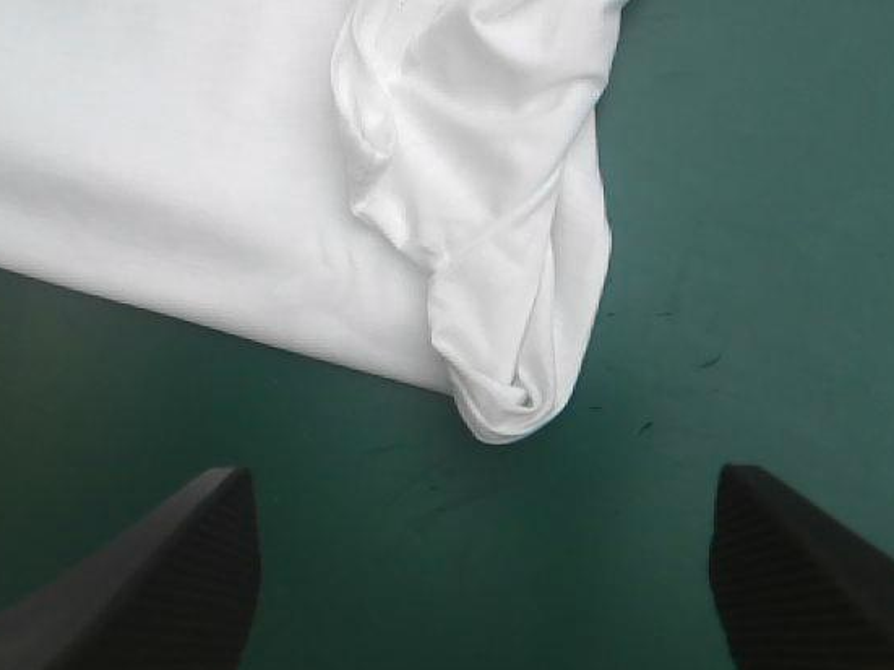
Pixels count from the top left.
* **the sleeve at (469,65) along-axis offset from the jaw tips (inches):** 7.1
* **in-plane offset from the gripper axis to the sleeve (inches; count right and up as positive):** [-0.1, 2.2]
